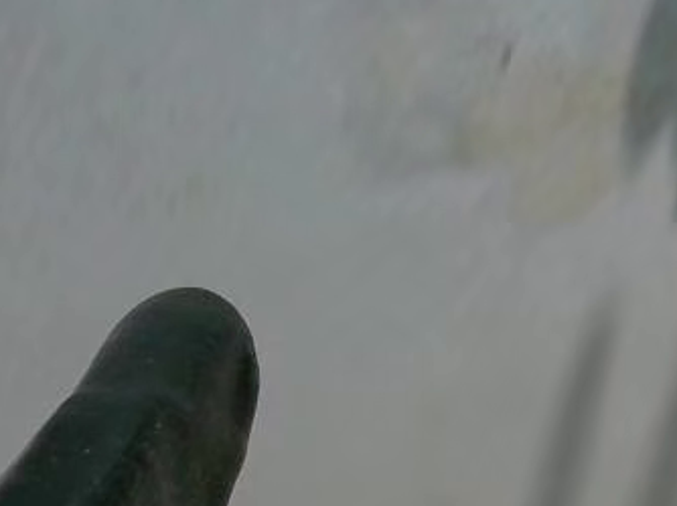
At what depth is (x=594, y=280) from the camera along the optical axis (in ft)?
0.85

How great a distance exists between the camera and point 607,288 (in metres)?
0.26

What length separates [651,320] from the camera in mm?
277

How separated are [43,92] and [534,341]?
158mm

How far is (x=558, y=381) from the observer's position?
0.889 ft

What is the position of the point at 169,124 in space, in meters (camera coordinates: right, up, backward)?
(-0.037, 0.029, -0.194)

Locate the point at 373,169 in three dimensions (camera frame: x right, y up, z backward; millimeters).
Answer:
(9, 22, -218)

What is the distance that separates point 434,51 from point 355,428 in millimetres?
111

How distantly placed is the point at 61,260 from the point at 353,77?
0.263 feet

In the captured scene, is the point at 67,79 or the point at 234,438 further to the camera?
the point at 67,79

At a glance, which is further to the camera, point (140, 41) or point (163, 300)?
point (140, 41)

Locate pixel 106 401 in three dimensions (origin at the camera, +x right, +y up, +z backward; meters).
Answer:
(-0.020, -0.013, -0.075)

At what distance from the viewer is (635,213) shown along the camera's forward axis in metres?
0.26

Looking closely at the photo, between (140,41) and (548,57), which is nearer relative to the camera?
(140,41)

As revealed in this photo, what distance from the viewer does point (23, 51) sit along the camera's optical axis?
0.587 feet

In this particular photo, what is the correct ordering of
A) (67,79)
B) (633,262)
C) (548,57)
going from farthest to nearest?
(633,262)
(548,57)
(67,79)

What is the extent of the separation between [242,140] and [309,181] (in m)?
0.02

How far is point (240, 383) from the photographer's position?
97mm

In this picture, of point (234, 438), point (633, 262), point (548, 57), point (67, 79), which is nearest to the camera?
point (234, 438)

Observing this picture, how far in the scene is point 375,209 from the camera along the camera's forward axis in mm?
222

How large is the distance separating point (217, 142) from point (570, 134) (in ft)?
0.33

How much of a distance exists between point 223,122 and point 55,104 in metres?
0.04

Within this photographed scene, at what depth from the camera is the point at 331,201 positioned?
217 mm
